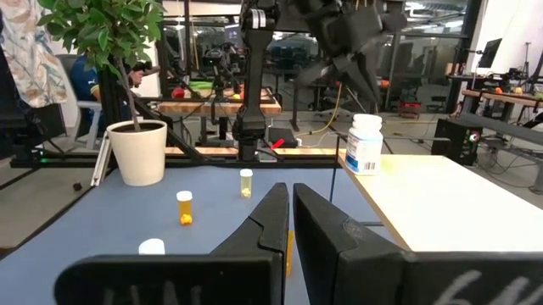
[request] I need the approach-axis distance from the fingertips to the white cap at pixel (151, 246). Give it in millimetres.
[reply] 200 millimetres
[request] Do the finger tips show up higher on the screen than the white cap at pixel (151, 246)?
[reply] yes
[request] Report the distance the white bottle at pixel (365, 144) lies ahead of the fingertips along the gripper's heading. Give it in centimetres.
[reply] 29.6 centimetres
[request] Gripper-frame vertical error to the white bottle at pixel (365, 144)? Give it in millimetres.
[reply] down by 81 millimetres
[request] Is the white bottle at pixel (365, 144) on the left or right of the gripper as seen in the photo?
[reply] right
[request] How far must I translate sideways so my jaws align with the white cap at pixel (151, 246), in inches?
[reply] left by 6.6 inches
